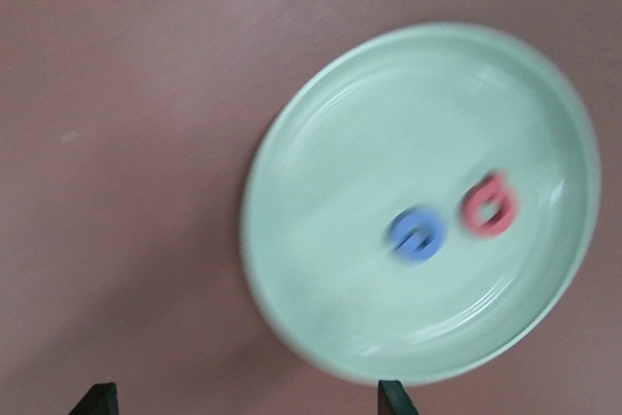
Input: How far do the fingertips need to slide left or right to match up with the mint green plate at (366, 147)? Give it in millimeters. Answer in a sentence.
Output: The horizontal offset in the image from the tool tip to the mint green plate at (366, 147) is 61 millimeters to the right.
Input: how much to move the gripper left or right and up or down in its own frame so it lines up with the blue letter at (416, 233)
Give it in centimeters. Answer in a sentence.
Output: To center the blue letter at (416, 233) on the tool axis, the gripper moves 9.3 centimeters to the right and 4.6 centimeters up.
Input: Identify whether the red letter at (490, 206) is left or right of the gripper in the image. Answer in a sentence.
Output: Measured against the claw, the red letter at (490, 206) lies right.
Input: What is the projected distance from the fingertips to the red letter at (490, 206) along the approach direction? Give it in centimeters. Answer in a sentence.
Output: Along the tool axis, the red letter at (490, 206) sits beyond the tool tip by 10.4 centimeters.
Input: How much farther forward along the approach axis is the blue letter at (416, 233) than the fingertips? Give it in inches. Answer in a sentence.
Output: Along the gripper's pointing direction, the blue letter at (416, 233) lies ahead of the fingertips by 3.9 inches.
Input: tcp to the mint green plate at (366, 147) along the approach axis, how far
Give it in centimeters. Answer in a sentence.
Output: The gripper's remaining advance to be level with the mint green plate at (366, 147) is 9.3 centimeters.
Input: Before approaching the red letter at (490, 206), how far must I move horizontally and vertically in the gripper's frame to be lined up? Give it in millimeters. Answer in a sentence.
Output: The alignment correction needed for the red letter at (490, 206) in the gripper's own frame is 139 millimeters to the right and 61 millimeters up.
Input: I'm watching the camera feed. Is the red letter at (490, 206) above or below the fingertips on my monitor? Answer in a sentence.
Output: The red letter at (490, 206) appears above the fingertips in the photo.
